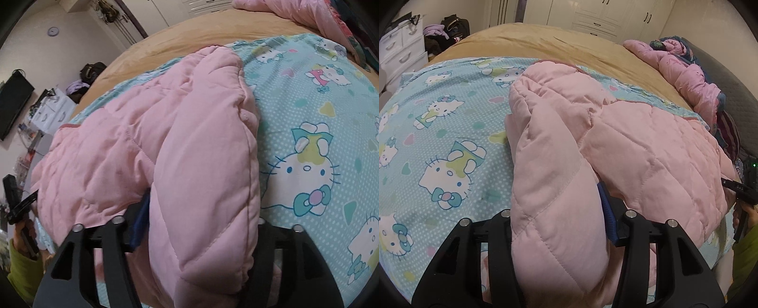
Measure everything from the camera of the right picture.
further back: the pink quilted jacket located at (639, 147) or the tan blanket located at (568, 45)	the tan blanket
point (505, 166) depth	0.184 meters
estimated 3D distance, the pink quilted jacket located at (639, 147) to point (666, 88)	0.863 meters
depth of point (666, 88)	0.680 meters
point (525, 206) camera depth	0.069 meters
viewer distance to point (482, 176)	0.166 meters
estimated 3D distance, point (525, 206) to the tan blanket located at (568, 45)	0.816 meters
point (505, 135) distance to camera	0.214 meters
